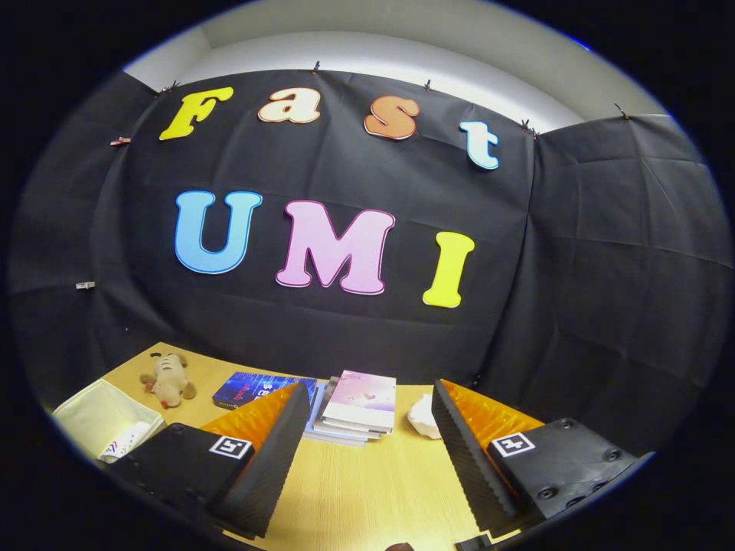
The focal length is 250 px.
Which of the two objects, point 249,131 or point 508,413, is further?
point 249,131

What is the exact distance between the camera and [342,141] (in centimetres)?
78.8

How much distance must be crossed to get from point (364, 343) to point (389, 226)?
478mm

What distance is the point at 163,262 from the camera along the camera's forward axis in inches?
29.43

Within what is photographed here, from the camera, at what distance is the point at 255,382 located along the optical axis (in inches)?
23.36

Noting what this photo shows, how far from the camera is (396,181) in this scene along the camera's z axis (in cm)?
83.6

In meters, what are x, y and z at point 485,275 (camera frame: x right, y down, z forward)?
(0.463, -0.005, 0.918)

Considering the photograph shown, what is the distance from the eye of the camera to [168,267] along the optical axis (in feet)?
2.47

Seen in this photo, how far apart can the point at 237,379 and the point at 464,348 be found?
84.2 centimetres

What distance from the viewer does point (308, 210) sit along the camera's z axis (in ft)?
2.62

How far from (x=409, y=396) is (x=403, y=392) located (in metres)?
0.03

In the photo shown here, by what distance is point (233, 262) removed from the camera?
2.569 feet

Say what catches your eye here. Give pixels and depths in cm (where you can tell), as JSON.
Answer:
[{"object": "wooden table", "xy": [353, 490]}, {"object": "small plush toy", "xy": [169, 380]}, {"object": "cream fabric storage box", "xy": [96, 417]}, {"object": "dark blue book", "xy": [253, 388], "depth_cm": 56.2}]

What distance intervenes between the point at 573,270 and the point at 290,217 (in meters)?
1.10

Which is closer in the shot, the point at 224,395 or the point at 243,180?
the point at 224,395

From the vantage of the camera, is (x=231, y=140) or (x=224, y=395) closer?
(x=224, y=395)

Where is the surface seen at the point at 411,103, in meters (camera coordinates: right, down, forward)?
(0.176, -0.842, 0.814)

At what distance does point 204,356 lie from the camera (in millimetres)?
751
